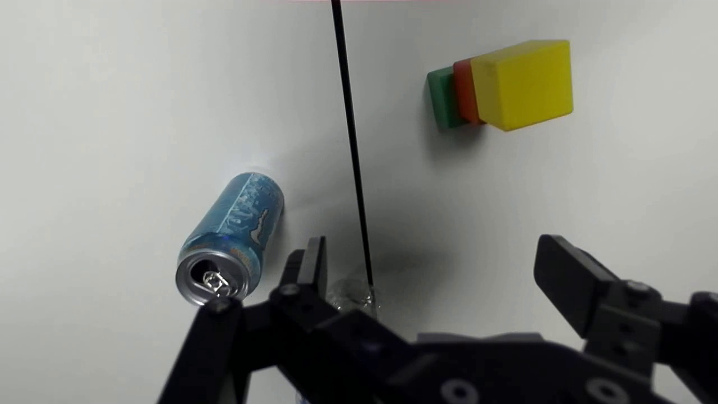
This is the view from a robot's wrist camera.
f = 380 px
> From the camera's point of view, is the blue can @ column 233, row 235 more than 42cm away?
No.
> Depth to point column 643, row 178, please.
Looks like 45.2cm.
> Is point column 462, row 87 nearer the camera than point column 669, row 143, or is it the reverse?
I'd say point column 462, row 87.
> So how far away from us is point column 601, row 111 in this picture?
Looks like 42.0cm.
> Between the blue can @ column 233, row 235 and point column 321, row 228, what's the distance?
It's about 17.1cm.
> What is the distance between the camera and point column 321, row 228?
I'd say 45.9cm.
